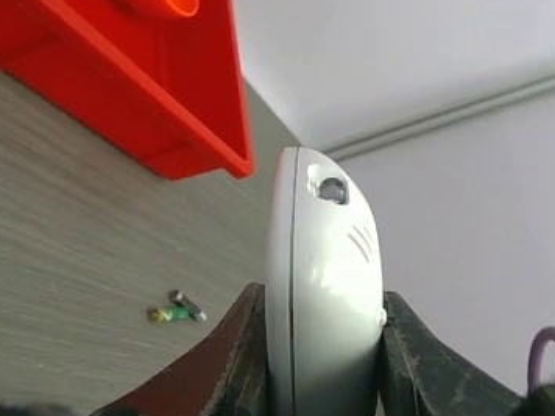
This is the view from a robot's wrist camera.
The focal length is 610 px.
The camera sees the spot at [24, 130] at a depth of 41.5 cm.
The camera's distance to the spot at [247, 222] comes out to 70.5 cm.
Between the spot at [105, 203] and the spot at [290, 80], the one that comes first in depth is the spot at [105, 203].
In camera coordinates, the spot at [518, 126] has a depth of 96.6 cm.
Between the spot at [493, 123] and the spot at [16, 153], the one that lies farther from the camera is the spot at [493, 123].
